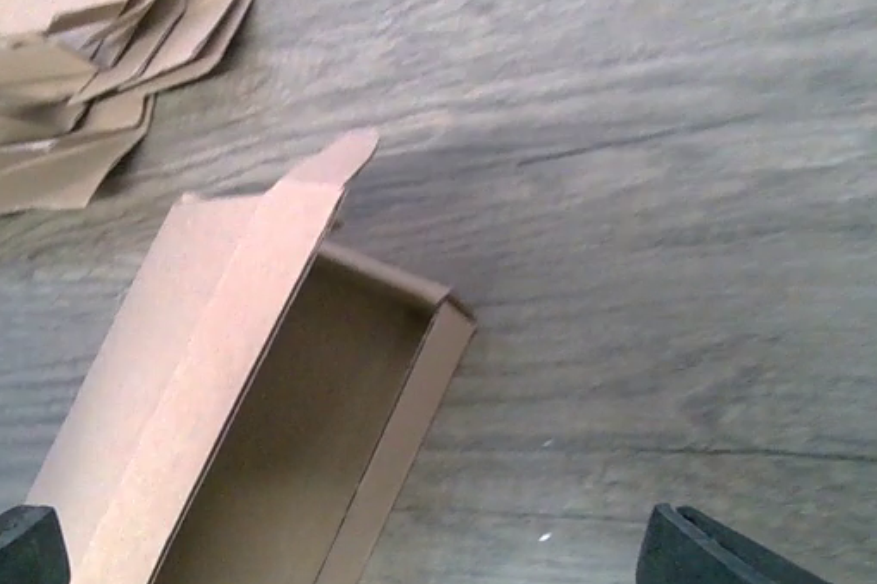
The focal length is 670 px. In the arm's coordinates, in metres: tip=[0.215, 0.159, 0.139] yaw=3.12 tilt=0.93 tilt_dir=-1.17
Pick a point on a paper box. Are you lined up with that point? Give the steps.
Paper box: pixel (288, 452)
Spot straight below the gripper: (558, 564)
Offset right in the picture ≈ -0.090 m
Offset up in the picture ≈ 0.038 m
Picture right, in the arm's axes = (cos(yaw), sin(yaw)) = (cos(3.12), sin(3.12)) = (-1.000, 0.022)
Picture up, in the arm's axes = (-sin(yaw), cos(yaw)) = (-0.022, -1.000)
Move = offset right × picture right + offset up × picture up = -0.090 × (-1.000, 0.022) + 0.038 × (-0.022, -1.000) = (0.089, -0.040) m
Target = tip + move = (0.215, 0.159) + (0.089, -0.040) = (0.304, 0.119) m
Distance to move = √(0.089² + (-0.040)²) = 0.098 m
Lined up (within 0.02 m)? 0.098 ≥ 0.02, so no
